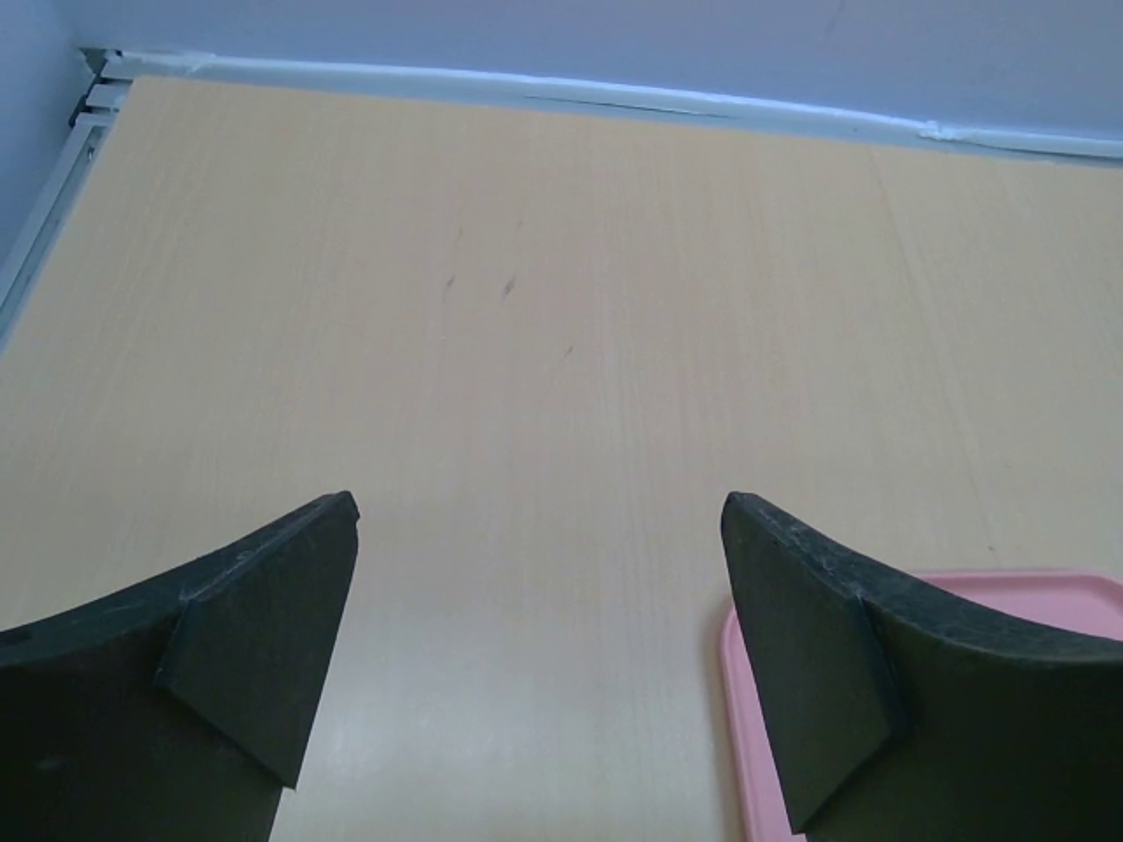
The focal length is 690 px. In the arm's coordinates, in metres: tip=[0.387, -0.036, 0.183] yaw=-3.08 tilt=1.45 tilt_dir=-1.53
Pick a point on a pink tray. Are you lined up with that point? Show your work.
Pink tray: pixel (1071, 600)
Where the gripper would land, going straight down: (516, 677)
Error right in the image ~ 0.269 m
Error up in the image ~ 0.038 m
Image right, in the arm's axes = (cos(yaw), sin(yaw)) = (cos(-3.08), sin(-3.08)) = (-0.998, -0.062)
Image up, in the arm's axes = (-sin(yaw), cos(yaw)) = (0.062, -0.998)
Move = error right * image right + error up * image up = 0.269 * (-0.998, -0.062) + 0.038 * (0.062, -0.998) = (-0.266, -0.055) m
Goal = tip + move = (0.387, -0.036) + (-0.266, -0.055) = (0.121, -0.091) m
Distance to move = sqrt((-0.266)**2 + (-0.055)**2) = 0.272 m
Lined up (within 0.02 m)? 0.272 >= 0.02, so no
